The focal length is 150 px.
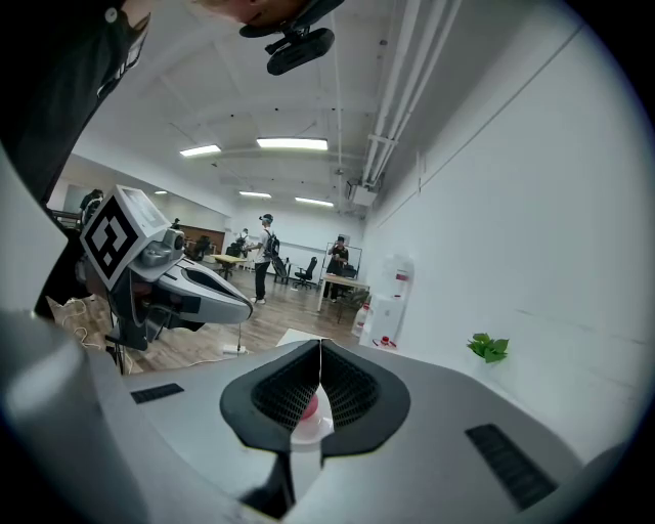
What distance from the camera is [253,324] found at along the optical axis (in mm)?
1957

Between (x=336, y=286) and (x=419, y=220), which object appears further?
(x=336, y=286)

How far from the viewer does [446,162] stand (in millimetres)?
1052

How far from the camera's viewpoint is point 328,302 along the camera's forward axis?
12.992ft

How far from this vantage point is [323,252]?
5.169 m

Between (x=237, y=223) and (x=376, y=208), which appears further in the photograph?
(x=237, y=223)

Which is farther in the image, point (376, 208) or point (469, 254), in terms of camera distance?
point (376, 208)

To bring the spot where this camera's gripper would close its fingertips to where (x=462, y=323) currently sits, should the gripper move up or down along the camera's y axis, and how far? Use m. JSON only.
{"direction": "down", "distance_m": 0.307}

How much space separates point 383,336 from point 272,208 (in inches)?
213.28

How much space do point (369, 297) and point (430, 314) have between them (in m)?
1.772

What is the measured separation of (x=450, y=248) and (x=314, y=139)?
2.303 m

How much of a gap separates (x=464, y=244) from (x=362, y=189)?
289.7cm

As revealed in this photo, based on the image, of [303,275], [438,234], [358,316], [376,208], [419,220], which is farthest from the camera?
[303,275]

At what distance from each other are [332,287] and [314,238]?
184.8cm

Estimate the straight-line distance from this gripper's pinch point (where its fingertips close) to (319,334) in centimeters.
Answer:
230.7

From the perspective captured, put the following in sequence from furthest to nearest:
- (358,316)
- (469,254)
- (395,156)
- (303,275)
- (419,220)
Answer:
(303,275) → (395,156) → (358,316) → (419,220) → (469,254)

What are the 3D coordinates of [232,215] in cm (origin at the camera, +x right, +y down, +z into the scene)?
(-360.4, -179.2, 524.3)

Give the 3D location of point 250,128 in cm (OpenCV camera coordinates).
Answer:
(-166.1, -290.2, 250.7)

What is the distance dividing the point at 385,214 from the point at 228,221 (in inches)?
216.85

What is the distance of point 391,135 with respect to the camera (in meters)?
1.518

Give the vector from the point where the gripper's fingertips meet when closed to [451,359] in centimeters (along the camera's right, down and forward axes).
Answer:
(64.2, 44.4, 46.8)

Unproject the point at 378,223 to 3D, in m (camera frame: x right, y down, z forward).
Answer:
(1.205, -0.906, 3.461)

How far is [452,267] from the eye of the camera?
2.962ft

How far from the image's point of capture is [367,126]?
2203 millimetres

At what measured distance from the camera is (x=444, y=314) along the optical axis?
875mm

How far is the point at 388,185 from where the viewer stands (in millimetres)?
3038

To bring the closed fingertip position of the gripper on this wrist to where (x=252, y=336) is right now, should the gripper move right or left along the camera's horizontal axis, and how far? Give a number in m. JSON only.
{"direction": "left", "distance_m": 0.913}
